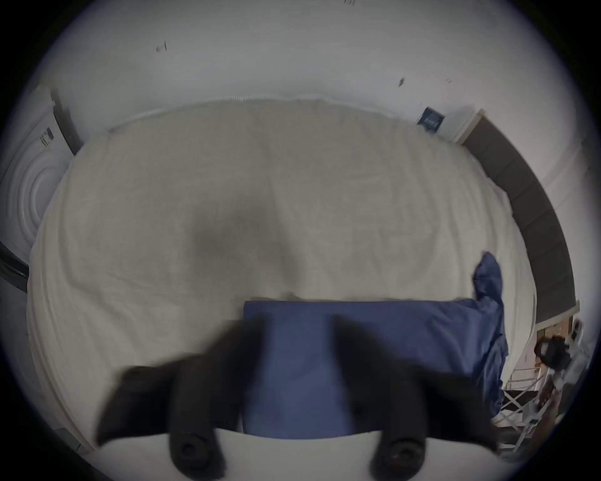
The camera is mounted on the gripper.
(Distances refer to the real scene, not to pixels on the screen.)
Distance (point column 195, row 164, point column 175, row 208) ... 9.8cm
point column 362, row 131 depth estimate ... 41.1cm
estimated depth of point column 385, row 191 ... 30.0cm
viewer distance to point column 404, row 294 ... 21.3cm
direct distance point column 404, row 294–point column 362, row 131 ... 42.5cm
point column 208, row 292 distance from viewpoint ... 17.7cm
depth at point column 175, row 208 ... 21.6cm
